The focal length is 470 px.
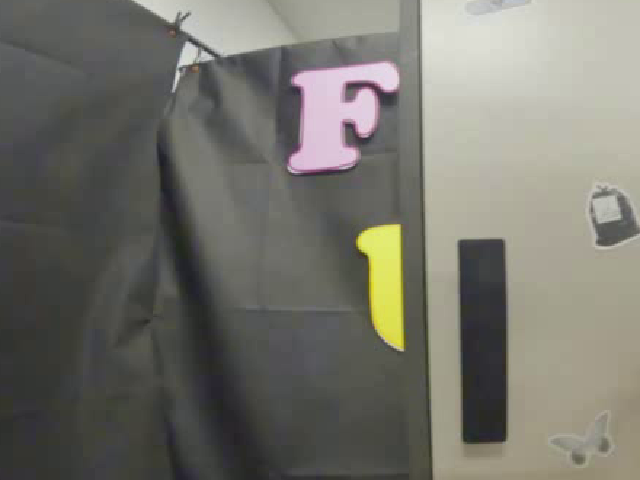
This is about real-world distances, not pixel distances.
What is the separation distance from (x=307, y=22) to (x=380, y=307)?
2.762 meters

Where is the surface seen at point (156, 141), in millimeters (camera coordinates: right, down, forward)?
(-455, -302, 1191)

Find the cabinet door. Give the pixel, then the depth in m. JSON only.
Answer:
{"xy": [623, 285], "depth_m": 0.280}

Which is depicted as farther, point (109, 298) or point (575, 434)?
point (109, 298)

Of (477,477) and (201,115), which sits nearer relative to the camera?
(477,477)

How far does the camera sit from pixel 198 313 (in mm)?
1055

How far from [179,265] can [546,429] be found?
95.8 cm

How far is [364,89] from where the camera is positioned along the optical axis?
1.147 m

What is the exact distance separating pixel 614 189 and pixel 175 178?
1049mm

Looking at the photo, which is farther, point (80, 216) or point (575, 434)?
point (80, 216)

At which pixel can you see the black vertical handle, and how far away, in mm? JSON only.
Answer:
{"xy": [482, 339], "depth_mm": 299}

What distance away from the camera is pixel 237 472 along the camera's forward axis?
956 mm

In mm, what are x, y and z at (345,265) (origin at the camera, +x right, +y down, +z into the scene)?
(56, 64, 1038)

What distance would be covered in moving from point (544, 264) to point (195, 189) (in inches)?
38.36

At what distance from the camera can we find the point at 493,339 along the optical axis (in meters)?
0.297

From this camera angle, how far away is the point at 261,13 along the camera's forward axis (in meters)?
2.595

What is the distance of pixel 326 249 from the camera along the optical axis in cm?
105.8

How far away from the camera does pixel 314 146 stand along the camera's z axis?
1.149 meters

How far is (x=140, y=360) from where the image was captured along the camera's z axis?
38.77 inches
